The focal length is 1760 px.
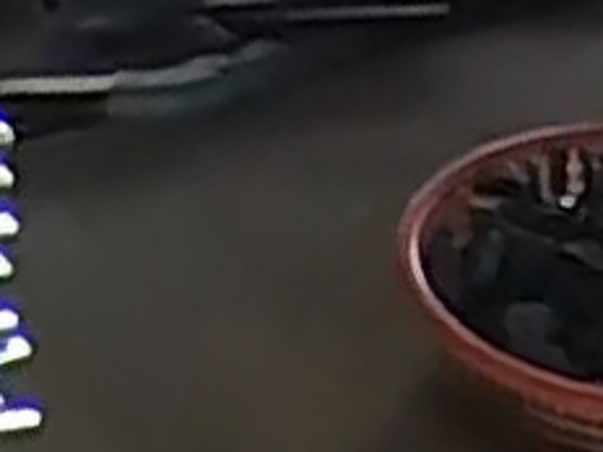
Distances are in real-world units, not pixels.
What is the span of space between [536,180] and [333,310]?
258mm

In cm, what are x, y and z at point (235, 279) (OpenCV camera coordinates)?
(-4.9, 3.9, 130.8)

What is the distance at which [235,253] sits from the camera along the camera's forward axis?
1324 mm

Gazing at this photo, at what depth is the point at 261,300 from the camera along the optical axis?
1303mm

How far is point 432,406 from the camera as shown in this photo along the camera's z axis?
0.98 meters

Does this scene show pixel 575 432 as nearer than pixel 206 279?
Yes

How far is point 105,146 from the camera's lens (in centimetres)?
126.7

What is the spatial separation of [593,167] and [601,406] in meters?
0.24

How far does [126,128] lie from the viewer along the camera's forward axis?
1280 millimetres

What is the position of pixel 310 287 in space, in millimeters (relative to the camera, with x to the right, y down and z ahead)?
(7, 46, 1333)

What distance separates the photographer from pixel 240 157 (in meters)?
1.32

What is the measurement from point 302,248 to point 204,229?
80 mm

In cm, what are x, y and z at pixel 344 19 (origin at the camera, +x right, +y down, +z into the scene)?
(3.5, -16.7, 141.8)

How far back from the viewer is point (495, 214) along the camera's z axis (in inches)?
43.22

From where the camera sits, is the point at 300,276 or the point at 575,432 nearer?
the point at 575,432

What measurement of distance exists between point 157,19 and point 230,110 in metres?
0.23

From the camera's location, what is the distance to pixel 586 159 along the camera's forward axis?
1148 mm

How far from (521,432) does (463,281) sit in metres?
0.12

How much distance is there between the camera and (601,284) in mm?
1062
